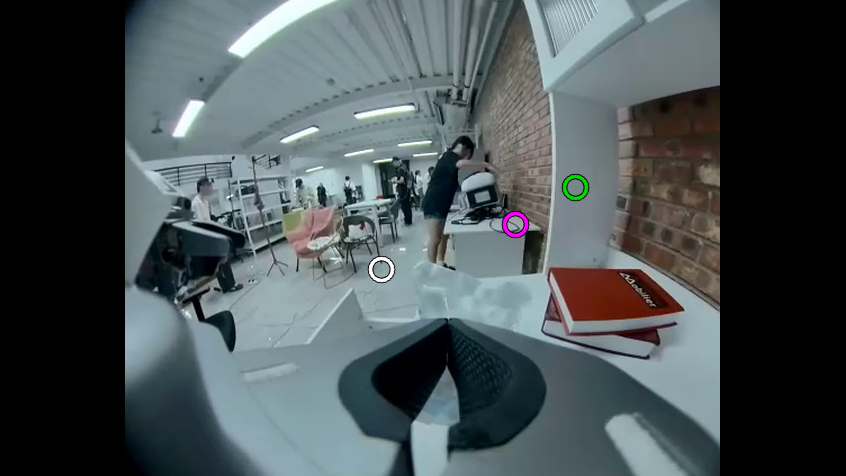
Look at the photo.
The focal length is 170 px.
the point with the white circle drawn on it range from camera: 87.5 in
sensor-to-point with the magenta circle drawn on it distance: 39.5 in
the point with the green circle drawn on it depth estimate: 12.5 in
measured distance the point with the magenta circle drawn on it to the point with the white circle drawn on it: 68.7 in
